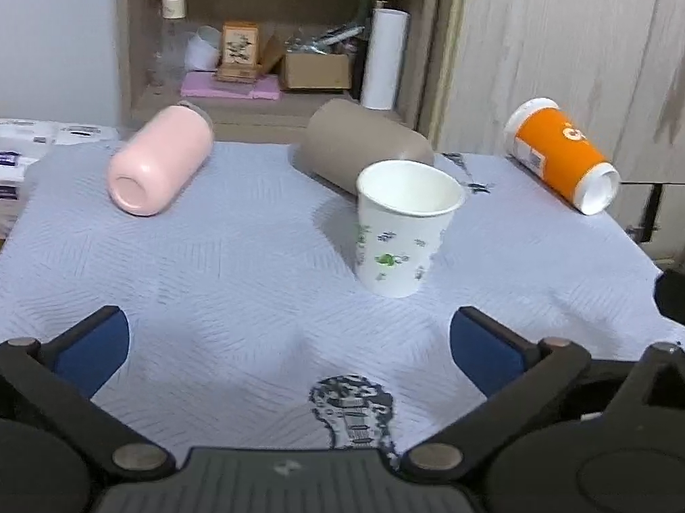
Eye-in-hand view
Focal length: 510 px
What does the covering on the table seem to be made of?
Textured fabric.

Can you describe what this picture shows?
A gripper faces a cloth-covered table holding several containers, some standing and some lying on their sides, with shelves and cupboard doors behind.

how wide the pink cup at x=159, y=157 is? Report lengths in metres.
About 0.062 metres

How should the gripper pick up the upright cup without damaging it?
Grip its sides gently.

Could you estimate how far the pink cup at x=159, y=157 is from the camera? Report lengths in metres.
About 0.388 metres

